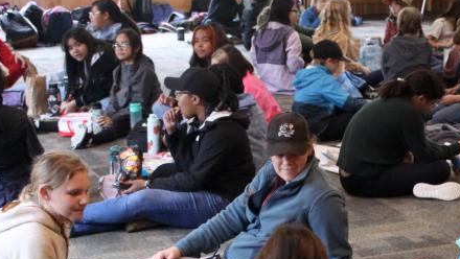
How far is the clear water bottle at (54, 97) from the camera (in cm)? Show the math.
Edges: (54, 83), (54, 116)
Actual span ≈ 28.5 cm
Span in pixels = 116 − 83 = 33 px
Focal length ≈ 970 px
Depth = focal length × actual span / span in pixels = 970 × 28.5 / 33 = 837.7 cm
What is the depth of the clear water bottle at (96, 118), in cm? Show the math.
Edges: (98, 102), (96, 134)
Actual span ≈ 24.6 cm
Span in pixels = √((98 − 96)² + (134 − 102)²) = 32 px
Depth = focal length × actual span / span in pixels = 970 × 24.6 / 32 = 745.7 cm
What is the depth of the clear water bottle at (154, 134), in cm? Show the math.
Edges: (153, 114), (153, 154)
Actual span ≈ 28.3 cm
Span in pixels = 154 − 114 = 40 px
Depth = focal length × actual span / span in pixels = 970 × 28.3 / 40 = 686.3 cm
